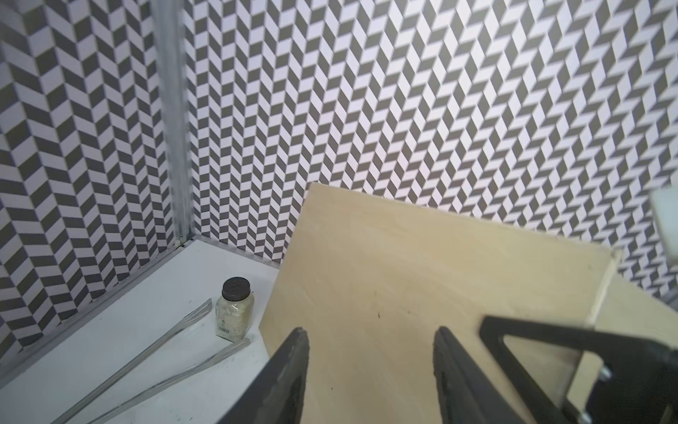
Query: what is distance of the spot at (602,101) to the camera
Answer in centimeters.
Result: 40.3cm or so.
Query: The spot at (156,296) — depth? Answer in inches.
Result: Its depth is about 19.6in.
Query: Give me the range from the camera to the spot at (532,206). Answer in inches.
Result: Maybe 19.8in.
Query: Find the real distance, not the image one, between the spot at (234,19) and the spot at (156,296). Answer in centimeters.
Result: Approximately 53.8cm.
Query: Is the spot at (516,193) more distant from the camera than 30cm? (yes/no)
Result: yes
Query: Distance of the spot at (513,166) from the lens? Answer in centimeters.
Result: Maybe 47.5cm.
